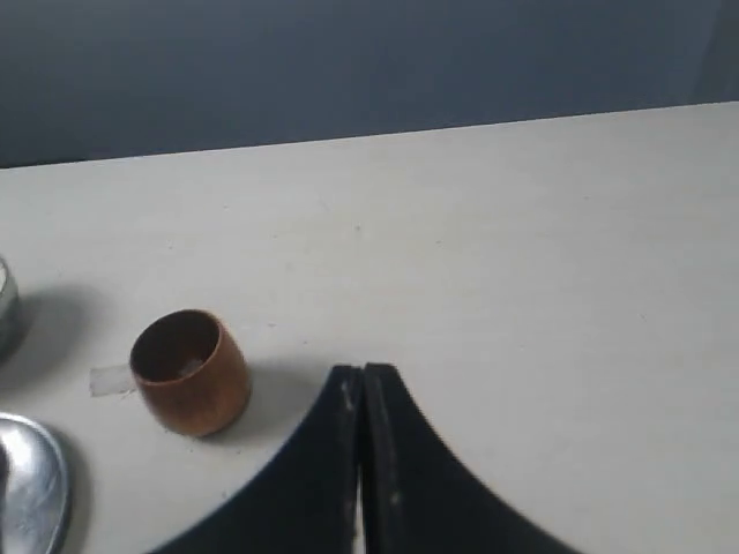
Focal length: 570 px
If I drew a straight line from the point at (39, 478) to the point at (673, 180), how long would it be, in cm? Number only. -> 61.8
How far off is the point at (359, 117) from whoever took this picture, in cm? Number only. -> 97.7
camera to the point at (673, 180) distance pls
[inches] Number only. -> 22.8
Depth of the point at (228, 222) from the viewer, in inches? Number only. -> 24.4
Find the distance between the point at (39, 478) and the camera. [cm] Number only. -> 42.0
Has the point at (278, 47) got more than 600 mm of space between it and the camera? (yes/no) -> yes
